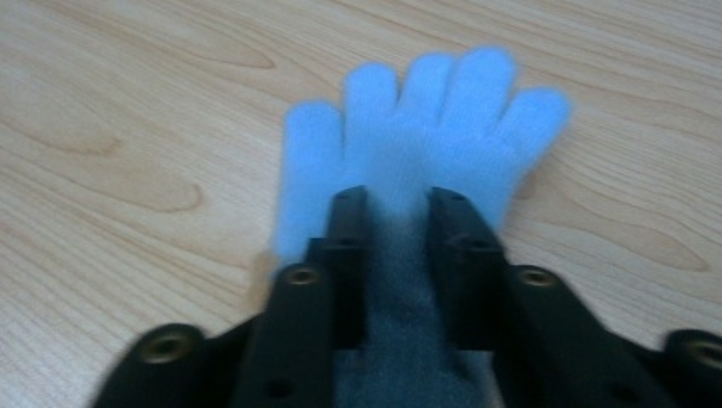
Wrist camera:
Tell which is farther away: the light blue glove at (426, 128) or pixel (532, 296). the light blue glove at (426, 128)
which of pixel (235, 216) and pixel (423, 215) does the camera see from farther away pixel (235, 216)
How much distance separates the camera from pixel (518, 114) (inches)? 4.5 inches
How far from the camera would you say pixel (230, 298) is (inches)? 4.2 inches
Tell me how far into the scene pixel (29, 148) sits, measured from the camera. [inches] 5.3 inches
